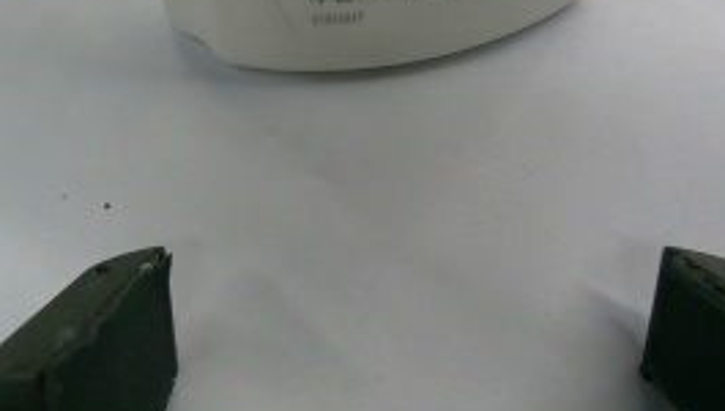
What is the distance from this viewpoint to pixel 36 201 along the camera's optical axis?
0.384ft

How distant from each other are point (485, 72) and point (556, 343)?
0.205 ft

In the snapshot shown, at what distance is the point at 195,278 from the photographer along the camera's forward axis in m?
0.109

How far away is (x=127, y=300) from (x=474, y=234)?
6.4 cm

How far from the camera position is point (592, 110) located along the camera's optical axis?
128mm

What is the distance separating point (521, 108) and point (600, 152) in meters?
0.019

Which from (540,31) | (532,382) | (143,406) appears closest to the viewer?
(143,406)

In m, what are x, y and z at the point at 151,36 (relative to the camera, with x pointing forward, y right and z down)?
(0.140, -0.049, -0.039)

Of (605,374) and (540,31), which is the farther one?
(540,31)

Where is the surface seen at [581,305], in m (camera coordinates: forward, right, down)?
(0.106, 0.039, 0.018)

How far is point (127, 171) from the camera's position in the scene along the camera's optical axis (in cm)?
12.1

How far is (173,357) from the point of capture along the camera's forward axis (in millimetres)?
99

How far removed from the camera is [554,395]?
0.320 ft

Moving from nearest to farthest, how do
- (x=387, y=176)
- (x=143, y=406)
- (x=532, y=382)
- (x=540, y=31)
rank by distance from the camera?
(x=143, y=406)
(x=532, y=382)
(x=387, y=176)
(x=540, y=31)

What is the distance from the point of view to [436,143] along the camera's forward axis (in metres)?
0.124

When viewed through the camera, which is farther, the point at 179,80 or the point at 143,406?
the point at 179,80

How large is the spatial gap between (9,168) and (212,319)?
0.056m

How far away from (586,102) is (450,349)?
0.208ft

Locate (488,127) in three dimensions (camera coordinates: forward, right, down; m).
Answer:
(0.126, 0.026, -0.016)

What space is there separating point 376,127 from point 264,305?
1.76 inches

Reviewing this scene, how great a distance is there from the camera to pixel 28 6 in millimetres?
145

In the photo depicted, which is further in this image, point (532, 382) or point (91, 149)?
point (91, 149)

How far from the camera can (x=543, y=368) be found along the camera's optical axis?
0.100 metres
